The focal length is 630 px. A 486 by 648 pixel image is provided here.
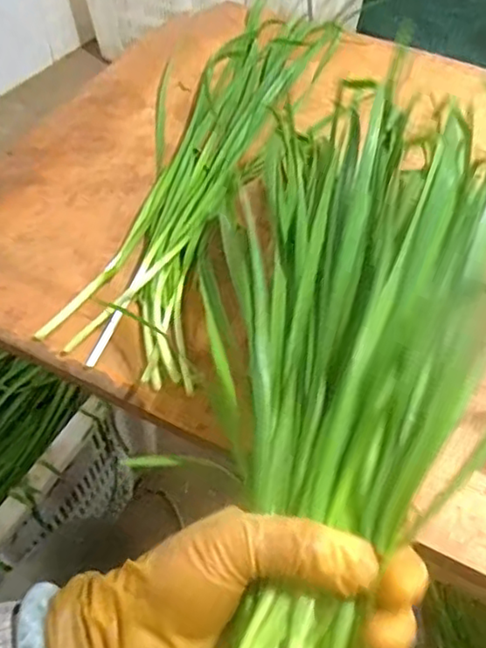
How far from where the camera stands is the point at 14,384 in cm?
65.9

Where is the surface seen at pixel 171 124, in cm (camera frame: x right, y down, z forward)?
(-6.0, -16.8, 54.1)

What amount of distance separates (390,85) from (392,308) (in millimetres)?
163

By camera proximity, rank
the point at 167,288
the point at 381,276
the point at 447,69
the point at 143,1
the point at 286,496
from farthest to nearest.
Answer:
the point at 143,1, the point at 447,69, the point at 167,288, the point at 381,276, the point at 286,496

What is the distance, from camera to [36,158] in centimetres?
51.3

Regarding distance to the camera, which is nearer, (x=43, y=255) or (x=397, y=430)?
(x=397, y=430)

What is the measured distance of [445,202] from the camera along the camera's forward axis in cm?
32.3

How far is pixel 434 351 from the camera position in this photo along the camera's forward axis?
0.922ft

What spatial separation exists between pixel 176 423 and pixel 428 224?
0.178m

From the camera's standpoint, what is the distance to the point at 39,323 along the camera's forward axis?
413 mm

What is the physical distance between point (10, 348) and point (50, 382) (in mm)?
271

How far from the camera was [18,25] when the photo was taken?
1601 millimetres

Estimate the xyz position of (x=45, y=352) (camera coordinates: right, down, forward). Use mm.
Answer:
(-123, 18, 393)

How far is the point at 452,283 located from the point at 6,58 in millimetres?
1628

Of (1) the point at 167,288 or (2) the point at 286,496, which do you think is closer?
(2) the point at 286,496

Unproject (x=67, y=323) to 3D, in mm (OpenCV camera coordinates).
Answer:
(-113, 0, 406)

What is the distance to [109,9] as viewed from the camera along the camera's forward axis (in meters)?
1.534

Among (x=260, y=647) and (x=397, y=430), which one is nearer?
(x=260, y=647)

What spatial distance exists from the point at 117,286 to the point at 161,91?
0.230 m

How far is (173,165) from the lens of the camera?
1.607ft

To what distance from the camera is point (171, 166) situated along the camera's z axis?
1.610ft

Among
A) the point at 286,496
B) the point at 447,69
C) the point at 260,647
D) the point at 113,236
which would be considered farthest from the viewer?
the point at 447,69

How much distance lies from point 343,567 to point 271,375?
3.50 inches
